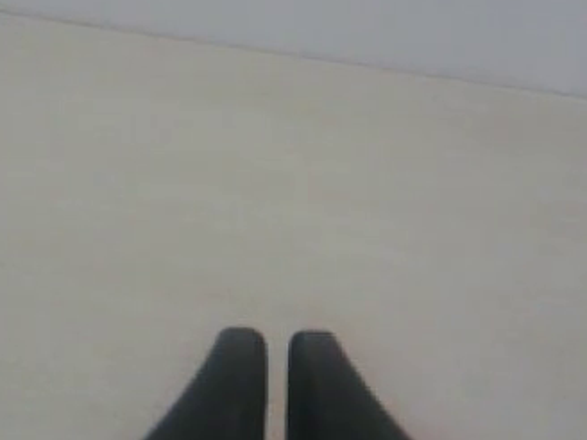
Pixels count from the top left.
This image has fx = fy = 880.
The surface at 425,174 vs the surface at 580,304: how much deeper into the scene is the first? Measure in cm. 9.6 centimetres
need distance the surface at 580,304 to the surface at 111,93
Measure in cm. 33.5 centimetres
Is the surface at 224,242 at a shallower depth than the surface at 367,360? (Y/N) N
70 centimetres: is the surface at 528,185 farther than that from the camera? (Y/N) N
